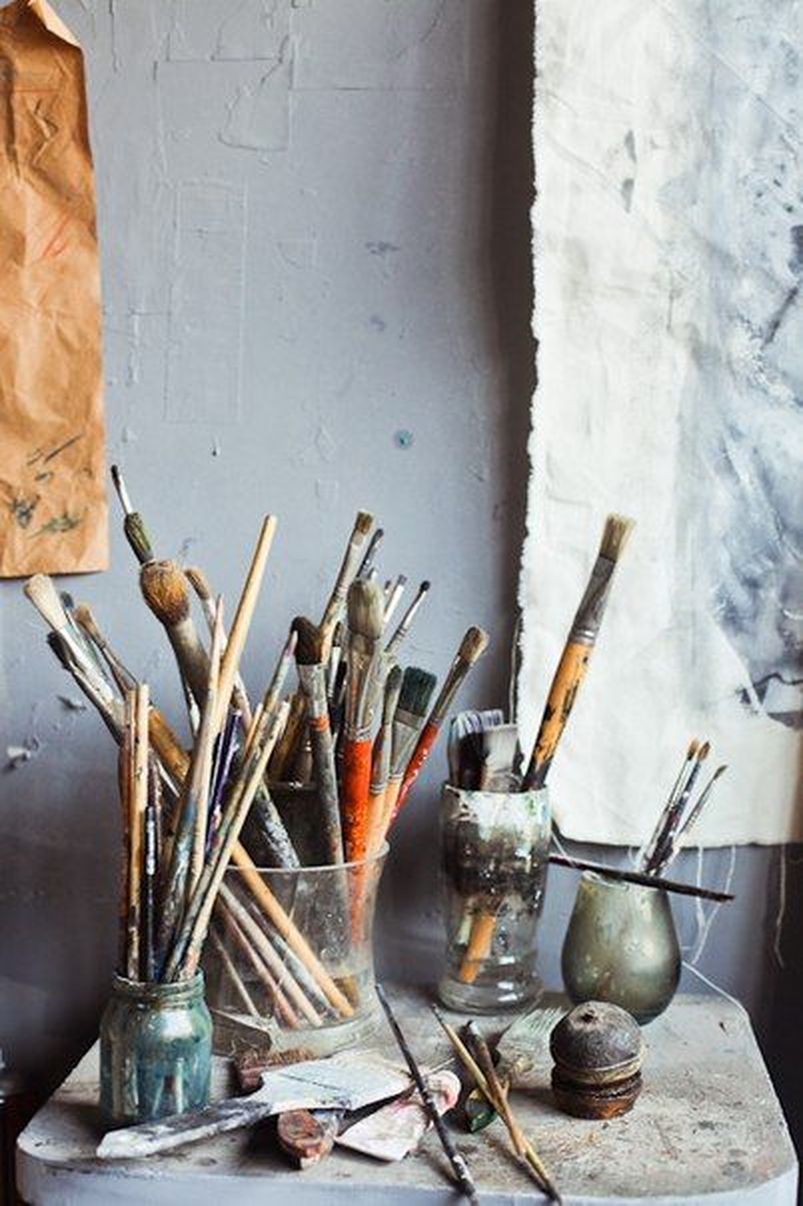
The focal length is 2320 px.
The longest visible dimension of the tall glass vase of paintbrushes at <508, 823> is 0.4 m.
A straight line from the rusty metal tin at <598, 1061> to the tall glass vase of paintbrushes at <508, 823> would be 0.2 m long.
